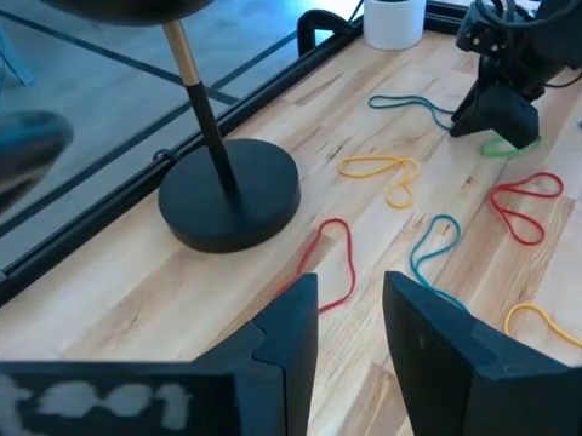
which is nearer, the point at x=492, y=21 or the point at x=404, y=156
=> The point at x=492, y=21 is nearer the lens.
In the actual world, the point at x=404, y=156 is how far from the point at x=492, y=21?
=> Just about 164 mm.
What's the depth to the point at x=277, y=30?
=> 2781 mm, roughly.
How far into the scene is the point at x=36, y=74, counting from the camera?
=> The depth is 2760 mm.
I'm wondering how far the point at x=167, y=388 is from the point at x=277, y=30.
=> Around 3053 mm.
